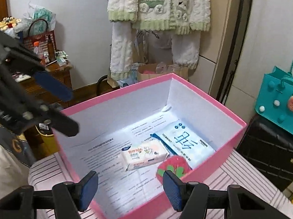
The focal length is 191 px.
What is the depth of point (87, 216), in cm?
28.8
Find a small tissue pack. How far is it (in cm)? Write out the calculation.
Pixel: (143, 155)
Edges: (122, 160), (165, 148)
Apparent span = sqrt((165 - 122)^2 + (160 - 148)^2) = 45 px
Actual span ≈ 8.7 cm
Distance = focal length * actual span / apparent span = 191 * 8.7 / 45 = 36.9 cm
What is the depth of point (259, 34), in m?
0.66
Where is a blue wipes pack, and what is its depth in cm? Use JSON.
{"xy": [186, 144], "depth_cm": 38.6}
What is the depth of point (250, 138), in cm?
74.3
